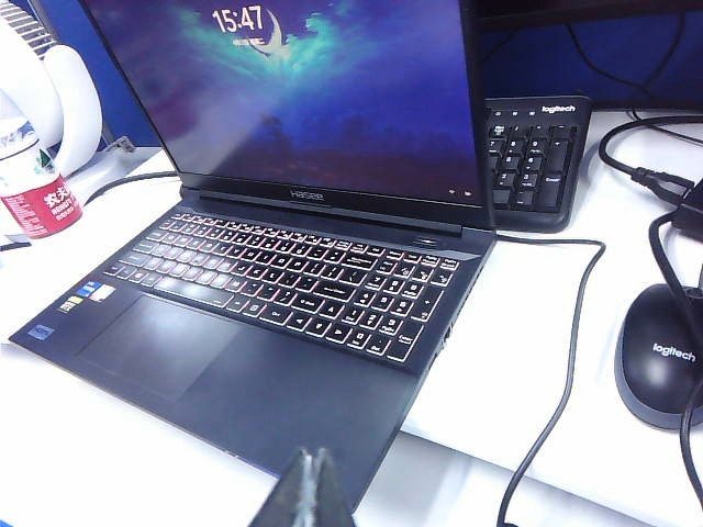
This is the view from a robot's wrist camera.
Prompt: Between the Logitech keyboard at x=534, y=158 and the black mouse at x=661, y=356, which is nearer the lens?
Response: The black mouse.

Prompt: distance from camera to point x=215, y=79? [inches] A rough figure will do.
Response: 17 in.

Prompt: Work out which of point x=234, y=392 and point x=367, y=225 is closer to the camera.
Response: Point x=234, y=392.

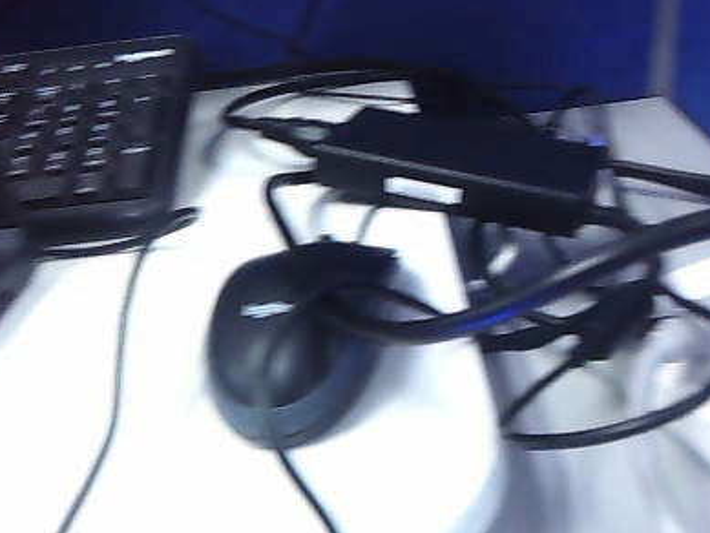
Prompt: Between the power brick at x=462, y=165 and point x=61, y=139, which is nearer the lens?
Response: The power brick at x=462, y=165.

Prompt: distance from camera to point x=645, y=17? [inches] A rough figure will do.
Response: 24 in.

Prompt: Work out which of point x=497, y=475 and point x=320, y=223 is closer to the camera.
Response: Point x=497, y=475.

